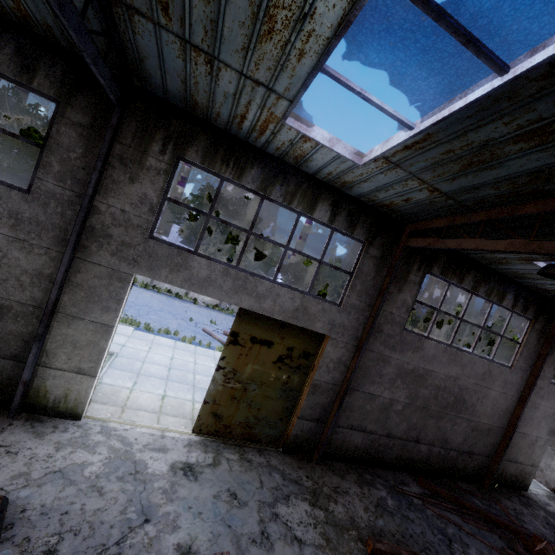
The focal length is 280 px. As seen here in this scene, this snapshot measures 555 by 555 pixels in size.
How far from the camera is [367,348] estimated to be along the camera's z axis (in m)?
8.75

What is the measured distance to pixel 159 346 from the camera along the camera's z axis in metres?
12.7

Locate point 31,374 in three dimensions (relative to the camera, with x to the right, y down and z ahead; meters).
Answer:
(-5.63, 2.22, 6.36)

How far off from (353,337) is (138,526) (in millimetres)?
6568

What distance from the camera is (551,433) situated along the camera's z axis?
471 inches

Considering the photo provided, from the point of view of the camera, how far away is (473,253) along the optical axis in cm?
895

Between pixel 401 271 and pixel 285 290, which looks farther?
pixel 401 271

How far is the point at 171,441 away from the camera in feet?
23.9

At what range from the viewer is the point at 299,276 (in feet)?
95.1

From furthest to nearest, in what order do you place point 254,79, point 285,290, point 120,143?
point 285,290, point 120,143, point 254,79

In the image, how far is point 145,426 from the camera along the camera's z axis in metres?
7.44

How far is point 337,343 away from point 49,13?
9527 millimetres

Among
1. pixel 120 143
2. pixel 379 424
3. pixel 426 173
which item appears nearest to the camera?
pixel 426 173

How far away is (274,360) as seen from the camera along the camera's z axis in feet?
26.9

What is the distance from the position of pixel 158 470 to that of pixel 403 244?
862 centimetres

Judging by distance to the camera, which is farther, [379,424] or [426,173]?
[379,424]

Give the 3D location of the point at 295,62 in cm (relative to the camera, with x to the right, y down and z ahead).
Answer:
(26, -318, 411)

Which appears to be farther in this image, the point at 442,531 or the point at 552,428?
the point at 552,428

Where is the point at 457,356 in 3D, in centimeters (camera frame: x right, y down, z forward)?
(637, 281, 983)

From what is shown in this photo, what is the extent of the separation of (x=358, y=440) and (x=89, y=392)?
8.10 m

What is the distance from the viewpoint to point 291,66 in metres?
4.19

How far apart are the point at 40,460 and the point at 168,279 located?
14.2 feet

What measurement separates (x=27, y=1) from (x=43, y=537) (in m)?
8.87
